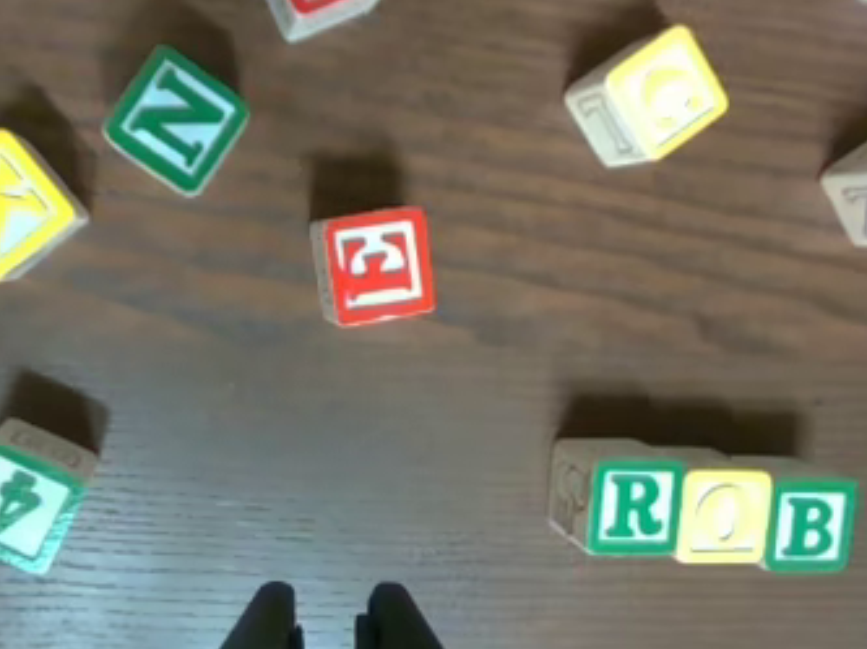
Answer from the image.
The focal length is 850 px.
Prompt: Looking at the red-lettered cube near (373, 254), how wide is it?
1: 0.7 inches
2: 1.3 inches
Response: 2

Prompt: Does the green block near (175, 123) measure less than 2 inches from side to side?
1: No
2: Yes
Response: 2

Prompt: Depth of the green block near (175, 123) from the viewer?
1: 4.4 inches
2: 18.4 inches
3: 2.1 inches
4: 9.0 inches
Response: 4

